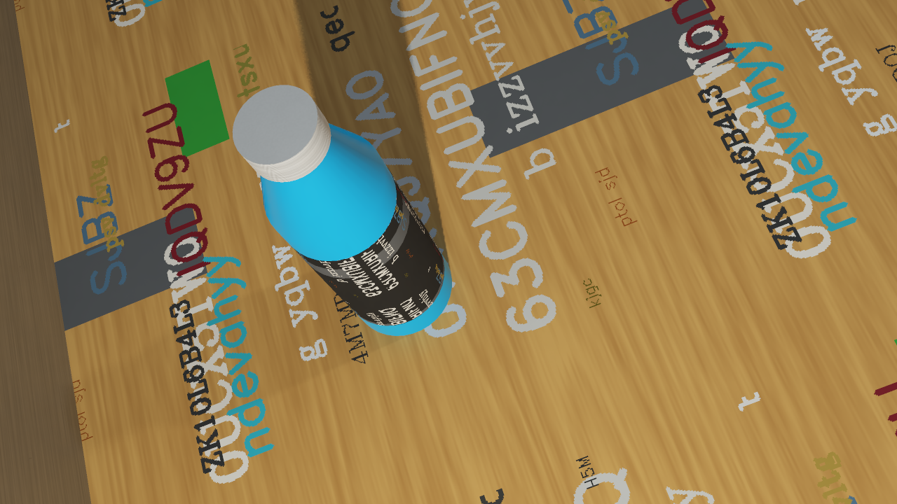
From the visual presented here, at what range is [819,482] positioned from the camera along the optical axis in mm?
401

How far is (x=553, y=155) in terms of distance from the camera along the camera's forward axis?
1.586 feet

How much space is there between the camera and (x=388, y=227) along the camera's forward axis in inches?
15.15

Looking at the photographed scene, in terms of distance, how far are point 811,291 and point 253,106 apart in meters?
0.244

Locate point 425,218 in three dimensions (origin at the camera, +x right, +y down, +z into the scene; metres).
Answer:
(-0.011, -0.016, 0.486)

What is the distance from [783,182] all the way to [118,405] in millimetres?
324

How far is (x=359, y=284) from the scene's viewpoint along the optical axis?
40.6 cm

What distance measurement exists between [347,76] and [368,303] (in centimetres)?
15.3

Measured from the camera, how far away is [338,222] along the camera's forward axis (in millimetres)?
363

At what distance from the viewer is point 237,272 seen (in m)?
0.499

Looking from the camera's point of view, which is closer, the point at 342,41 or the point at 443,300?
the point at 443,300

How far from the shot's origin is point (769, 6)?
1.597 feet

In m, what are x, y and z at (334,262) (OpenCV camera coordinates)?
(-0.043, 0.004, 0.386)

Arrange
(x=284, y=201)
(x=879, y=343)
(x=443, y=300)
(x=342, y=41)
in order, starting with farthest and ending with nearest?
(x=342, y=41) → (x=443, y=300) → (x=879, y=343) → (x=284, y=201)

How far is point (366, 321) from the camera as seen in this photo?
1.506 ft

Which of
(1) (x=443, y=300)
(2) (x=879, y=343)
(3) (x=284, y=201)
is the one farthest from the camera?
(1) (x=443, y=300)

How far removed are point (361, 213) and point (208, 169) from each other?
18.8 centimetres

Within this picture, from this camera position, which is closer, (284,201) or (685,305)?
(284,201)

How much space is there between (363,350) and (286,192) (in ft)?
0.439

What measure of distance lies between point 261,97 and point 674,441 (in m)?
0.217

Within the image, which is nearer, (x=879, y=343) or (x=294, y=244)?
(x=294, y=244)

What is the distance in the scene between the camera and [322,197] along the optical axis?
1.162ft

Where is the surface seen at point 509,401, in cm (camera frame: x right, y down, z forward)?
(2.6, 6.5, 44.2)
